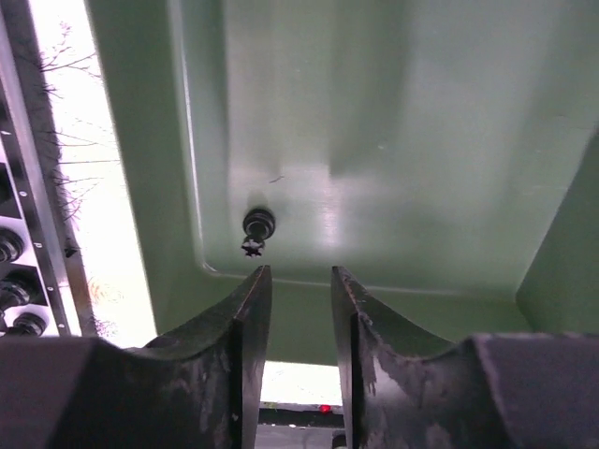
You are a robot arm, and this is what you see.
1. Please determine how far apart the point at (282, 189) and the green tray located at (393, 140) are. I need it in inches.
approximately 2.4 inches
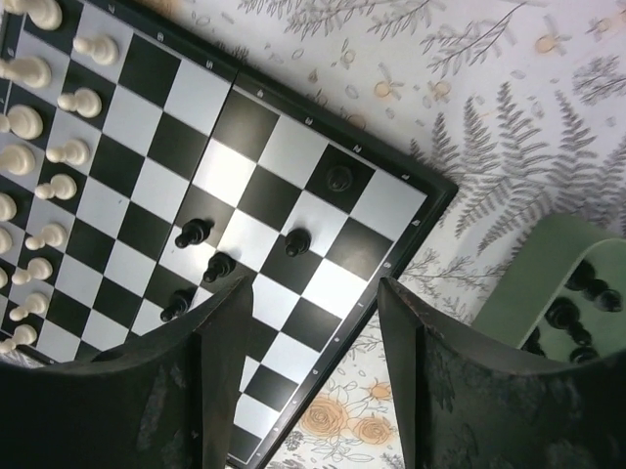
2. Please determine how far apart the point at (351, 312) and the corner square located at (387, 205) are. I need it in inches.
approximately 2.9 inches
